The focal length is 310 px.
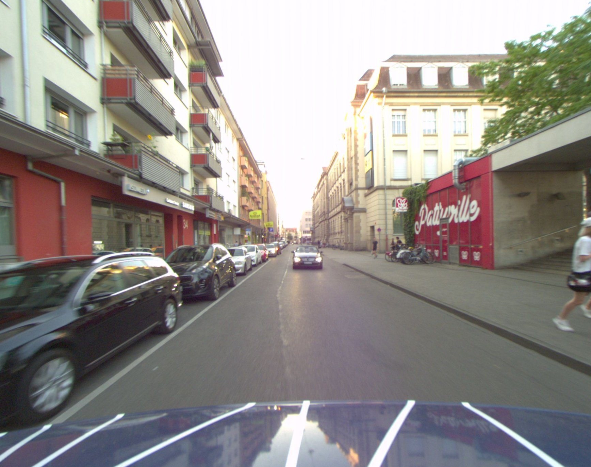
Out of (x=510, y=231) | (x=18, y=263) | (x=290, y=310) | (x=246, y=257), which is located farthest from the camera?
(x=246, y=257)

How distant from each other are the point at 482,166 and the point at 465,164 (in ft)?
5.51

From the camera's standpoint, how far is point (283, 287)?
1133 centimetres

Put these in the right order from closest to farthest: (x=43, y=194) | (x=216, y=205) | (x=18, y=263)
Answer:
1. (x=18, y=263)
2. (x=43, y=194)
3. (x=216, y=205)

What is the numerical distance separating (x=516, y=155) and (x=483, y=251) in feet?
13.9

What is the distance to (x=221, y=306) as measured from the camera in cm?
842

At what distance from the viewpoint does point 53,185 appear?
934 centimetres

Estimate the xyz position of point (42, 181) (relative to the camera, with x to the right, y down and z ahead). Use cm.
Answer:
(-708, -143, 904)

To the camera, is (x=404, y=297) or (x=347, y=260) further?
(x=347, y=260)

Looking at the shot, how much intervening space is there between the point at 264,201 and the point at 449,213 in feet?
191

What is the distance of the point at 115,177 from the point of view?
11.1 metres

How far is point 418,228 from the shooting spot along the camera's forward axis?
21.0m

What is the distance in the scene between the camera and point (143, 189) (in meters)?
12.4

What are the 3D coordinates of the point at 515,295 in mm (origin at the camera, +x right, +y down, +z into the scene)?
(5843, 1647, 7945)

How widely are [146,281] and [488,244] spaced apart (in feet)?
44.1

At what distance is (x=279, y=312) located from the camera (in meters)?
7.25

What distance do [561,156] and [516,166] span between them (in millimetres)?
1541

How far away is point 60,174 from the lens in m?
9.76

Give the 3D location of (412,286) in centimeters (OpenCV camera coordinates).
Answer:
(399, 180, 1032)

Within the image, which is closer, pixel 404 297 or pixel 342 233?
pixel 404 297

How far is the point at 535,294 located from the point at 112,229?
42181mm

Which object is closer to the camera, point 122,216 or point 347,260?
point 347,260

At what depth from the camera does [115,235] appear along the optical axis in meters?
39.1
